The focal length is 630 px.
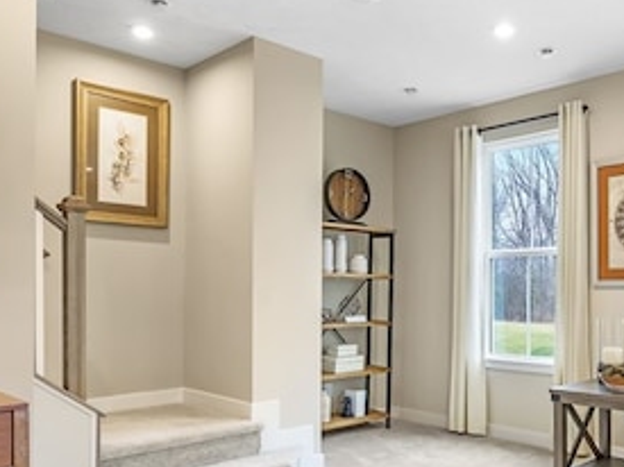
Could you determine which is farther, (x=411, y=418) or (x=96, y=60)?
(x=411, y=418)

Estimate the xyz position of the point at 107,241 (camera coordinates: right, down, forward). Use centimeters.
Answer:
(-125, 8, 445)

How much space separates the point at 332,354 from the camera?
5.16 meters

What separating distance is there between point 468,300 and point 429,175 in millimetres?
1220

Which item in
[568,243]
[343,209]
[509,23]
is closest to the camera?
[509,23]

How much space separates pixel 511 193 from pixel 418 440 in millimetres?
2150

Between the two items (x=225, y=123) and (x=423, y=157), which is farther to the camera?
(x=423, y=157)

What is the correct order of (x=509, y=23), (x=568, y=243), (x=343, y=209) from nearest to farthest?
(x=509, y=23), (x=568, y=243), (x=343, y=209)

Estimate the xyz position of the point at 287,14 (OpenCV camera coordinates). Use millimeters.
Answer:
(-94, -1212, 3846)

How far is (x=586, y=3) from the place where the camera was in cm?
334

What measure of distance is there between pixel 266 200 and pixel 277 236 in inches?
9.4

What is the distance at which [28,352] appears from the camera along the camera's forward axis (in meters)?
2.43

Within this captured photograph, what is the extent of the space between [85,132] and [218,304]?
133 centimetres

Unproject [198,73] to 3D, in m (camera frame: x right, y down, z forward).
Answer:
(-0.71, -1.06, 4.73)

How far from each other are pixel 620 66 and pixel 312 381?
3019mm

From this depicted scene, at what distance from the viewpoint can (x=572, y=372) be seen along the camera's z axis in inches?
165

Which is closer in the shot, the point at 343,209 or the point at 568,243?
the point at 568,243

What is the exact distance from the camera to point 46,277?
3.78m

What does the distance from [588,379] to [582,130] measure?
5.84ft

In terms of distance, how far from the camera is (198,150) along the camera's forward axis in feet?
15.3

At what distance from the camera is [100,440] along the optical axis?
3443mm

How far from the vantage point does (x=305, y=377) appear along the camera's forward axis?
4257 mm

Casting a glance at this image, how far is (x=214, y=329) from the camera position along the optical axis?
4.37 meters
